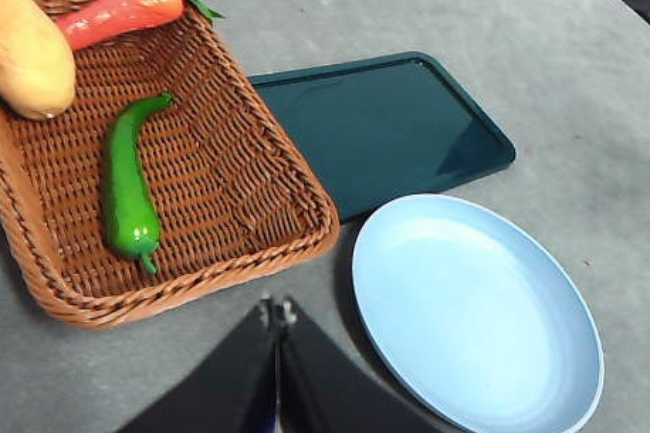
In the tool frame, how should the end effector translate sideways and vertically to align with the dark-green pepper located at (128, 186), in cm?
left by 9.4 cm / down by 6.9 cm

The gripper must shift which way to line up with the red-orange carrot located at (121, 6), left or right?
left

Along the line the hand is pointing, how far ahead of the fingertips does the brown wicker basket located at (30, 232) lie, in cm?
19.5 cm

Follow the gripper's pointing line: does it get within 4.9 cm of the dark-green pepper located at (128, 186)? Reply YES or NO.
NO

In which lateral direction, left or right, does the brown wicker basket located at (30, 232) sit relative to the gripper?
left

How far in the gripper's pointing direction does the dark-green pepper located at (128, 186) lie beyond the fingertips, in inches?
10.5 in

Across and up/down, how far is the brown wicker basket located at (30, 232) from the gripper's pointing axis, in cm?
left by 13.0 cm / down by 6.9 cm

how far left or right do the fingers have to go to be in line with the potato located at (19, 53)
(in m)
left by 0.163 m

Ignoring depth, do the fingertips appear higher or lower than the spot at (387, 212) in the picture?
lower

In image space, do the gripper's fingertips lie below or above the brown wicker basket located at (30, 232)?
below

